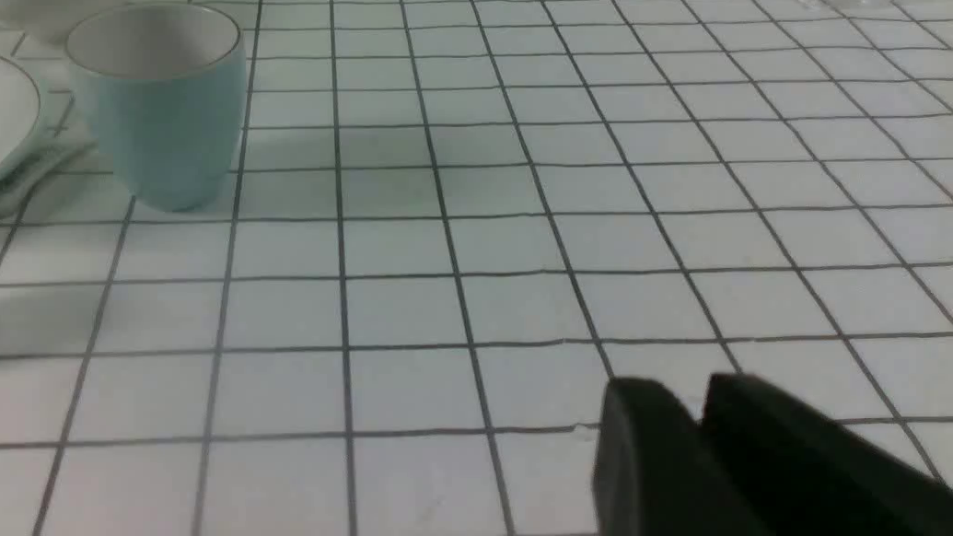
Before the grasp: does the cup seen at x=156, y=53 fit within a 1 inch grip aperture?
A. No
B. Yes

A

If I'm looking through this camera, how far away is the cup seen at x=156, y=53?
A. 15 inches
B. 5 inches
C. 24 inches
D. 9 inches

A

